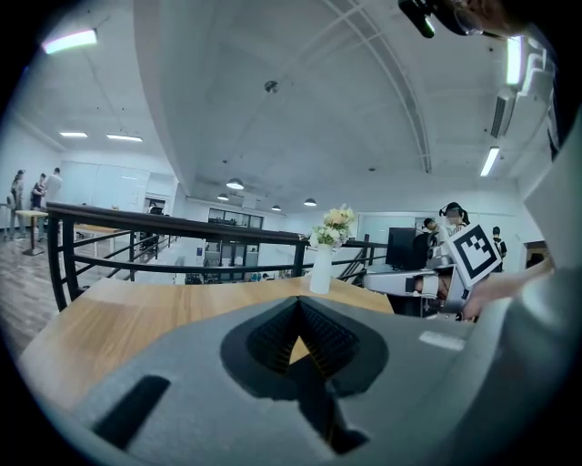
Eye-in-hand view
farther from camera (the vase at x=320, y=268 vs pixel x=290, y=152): pixel x=290, y=152
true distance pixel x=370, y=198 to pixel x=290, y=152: 3.25 m
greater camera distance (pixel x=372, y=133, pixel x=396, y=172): pixel x=396, y=172
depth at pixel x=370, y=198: 4.62 m
